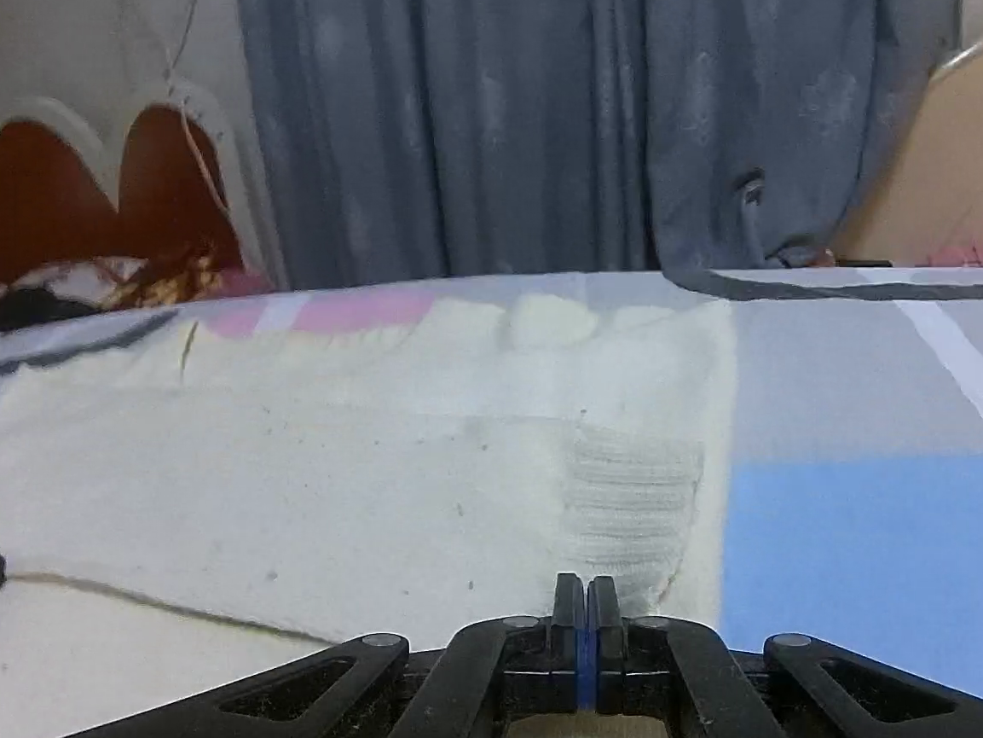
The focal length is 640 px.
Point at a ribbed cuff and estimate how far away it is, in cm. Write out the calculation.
Pixel: (631, 525)
Endpoints: (563, 508), (690, 530)
Size in pixels = sqrt((690 - 563)^2 + (530 - 508)^2) = 129 px
Physical size: about 3.6 cm
Depth = focal length * physical size / size in pixels = 640 * 3.6 / 129 = 17.9 cm
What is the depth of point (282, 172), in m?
1.054
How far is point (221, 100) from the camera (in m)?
1.021
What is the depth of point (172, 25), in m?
0.931
